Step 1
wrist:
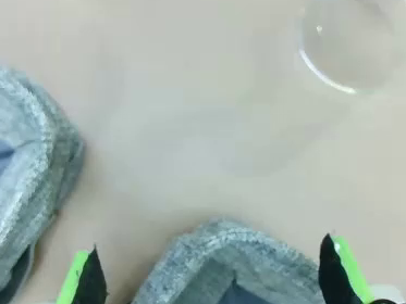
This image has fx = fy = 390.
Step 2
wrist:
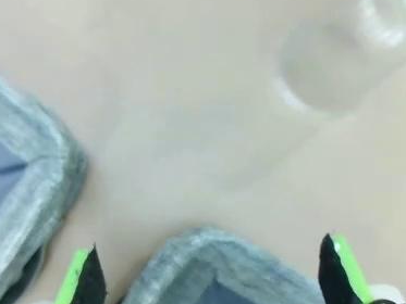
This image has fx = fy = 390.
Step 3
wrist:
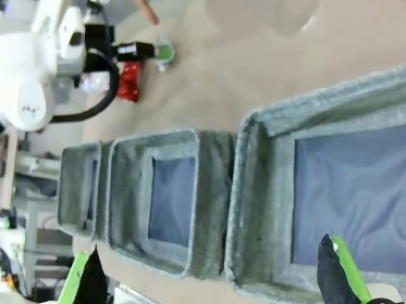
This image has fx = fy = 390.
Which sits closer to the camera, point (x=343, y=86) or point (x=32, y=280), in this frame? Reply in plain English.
From the camera's viewpoint, the closer of point (x=343, y=86) and point (x=32, y=280) is point (x=343, y=86).
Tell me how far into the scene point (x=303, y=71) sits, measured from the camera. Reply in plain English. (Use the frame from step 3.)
Looking through the camera, point (x=303, y=71) is about 51.6 centimetres away.
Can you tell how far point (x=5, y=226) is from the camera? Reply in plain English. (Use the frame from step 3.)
Relative to the camera, point (x=5, y=226) sits at a depth of 254.2 centimetres.
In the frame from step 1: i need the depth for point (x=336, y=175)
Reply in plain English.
Relative to the camera, point (x=336, y=175) sits at a depth of 26.6 centimetres.
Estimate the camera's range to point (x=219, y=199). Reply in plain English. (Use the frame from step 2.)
The scene depth at point (x=219, y=199) is 29.3 centimetres.
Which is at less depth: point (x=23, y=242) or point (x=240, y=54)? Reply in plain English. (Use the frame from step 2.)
When point (x=23, y=242) and point (x=240, y=54) are compared by distance to the camera, the closer is point (x=23, y=242).
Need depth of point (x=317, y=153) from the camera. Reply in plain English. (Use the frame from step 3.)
The distance from the camera to point (x=317, y=153) is 46.8 centimetres.
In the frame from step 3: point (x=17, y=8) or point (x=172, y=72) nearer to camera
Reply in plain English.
Of point (x=17, y=8) and point (x=172, y=72), the shallower in depth is point (x=172, y=72).
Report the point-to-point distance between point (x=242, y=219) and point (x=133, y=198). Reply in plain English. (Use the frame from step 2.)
The real-world distance between point (x=242, y=219) and point (x=133, y=198) is approximately 8.2 centimetres.
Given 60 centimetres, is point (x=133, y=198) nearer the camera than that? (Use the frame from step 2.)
yes
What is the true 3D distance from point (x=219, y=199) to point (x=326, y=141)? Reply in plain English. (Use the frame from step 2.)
Measured point to point, point (x=219, y=199) and point (x=326, y=141) are 10.0 centimetres apart.
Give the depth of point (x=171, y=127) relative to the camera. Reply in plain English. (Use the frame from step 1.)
Relative to the camera, point (x=171, y=127) sits at a depth of 25.4 centimetres.
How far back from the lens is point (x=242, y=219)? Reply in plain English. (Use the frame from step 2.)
The scene depth at point (x=242, y=219) is 29.3 centimetres.
